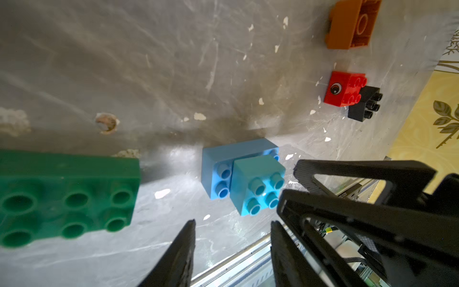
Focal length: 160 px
> Along the approach direction, how far is the light blue lego brick at column 259, row 172 past the fingertips? Reply in plain English.
Approx. 0.9 inches.
> How big is the sideways gap from the hand to the green brick at column 66, row 195, and which way? Reply in plain English.
Close to 2.7 inches to the left.
> I need to line up with the light blue lego brick at column 259, row 172. How far sideways? Reply in plain English.
I'd say 0.7 inches to the right.
> How far above or below the gripper's pointing line does the green brick at column 66, row 195 sit in the in-hand camera? Reply in plain English.
Approximately 1.5 inches up.
> Should the gripper go up or down in the onboard camera view so it's aimed squarely at the light blue lego brick at column 259, row 172? Reply in plain English.
Up, in its own frame.
